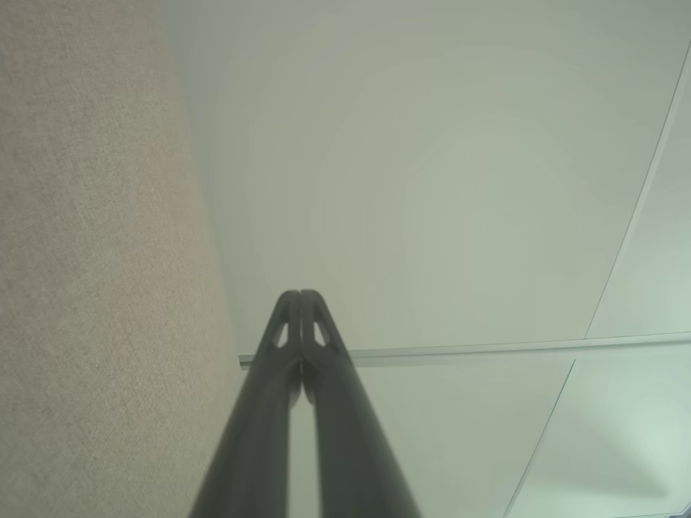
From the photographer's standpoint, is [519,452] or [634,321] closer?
[634,321]

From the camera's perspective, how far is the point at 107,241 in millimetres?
209

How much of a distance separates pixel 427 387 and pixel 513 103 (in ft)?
2.445

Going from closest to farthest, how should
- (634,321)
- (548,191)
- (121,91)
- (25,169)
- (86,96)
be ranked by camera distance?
(25,169) → (86,96) → (121,91) → (548,191) → (634,321)

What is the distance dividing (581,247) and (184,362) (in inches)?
35.53

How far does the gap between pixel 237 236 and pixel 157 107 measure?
0.501 metres

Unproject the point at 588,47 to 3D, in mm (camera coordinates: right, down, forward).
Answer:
(439, -383, 679)

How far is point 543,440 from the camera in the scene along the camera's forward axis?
1074 mm

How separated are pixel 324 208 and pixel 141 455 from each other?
0.613 m

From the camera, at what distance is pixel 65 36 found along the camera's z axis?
18.2 cm

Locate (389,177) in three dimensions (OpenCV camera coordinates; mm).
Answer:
(91, -170, 758)

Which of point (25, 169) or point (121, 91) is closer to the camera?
point (25, 169)

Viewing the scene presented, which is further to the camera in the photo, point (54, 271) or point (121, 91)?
point (121, 91)

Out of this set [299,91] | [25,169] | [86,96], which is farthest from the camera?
[299,91]

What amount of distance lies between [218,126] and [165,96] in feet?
1.271

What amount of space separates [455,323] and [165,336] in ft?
2.626

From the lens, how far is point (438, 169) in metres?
0.756

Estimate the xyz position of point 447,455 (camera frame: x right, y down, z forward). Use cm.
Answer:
(32.3, 62.2, 111.5)

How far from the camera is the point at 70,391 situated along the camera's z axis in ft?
0.552

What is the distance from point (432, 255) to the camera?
84.7 centimetres

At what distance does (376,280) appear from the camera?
868mm

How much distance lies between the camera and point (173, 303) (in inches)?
11.68

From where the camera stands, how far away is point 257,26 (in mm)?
627
